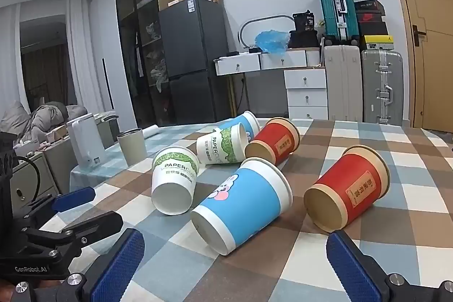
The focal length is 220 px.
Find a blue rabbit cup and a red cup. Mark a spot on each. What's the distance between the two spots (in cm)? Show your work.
Blue rabbit cup: at (243, 206), depth ≈ 19.7 cm
Red cup: at (348, 188), depth ≈ 19.1 cm
Gap in the image plane ≈ 10.1 cm
Depth gap = 19.7 − 19.1 = 0.6 cm
Straight-line distance = √(gap in the image plane² + depth gap²) = √(10.1² + 0.6²) = 10.1 cm
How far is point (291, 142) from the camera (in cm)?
36.8
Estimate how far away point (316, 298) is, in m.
0.147
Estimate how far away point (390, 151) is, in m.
0.358
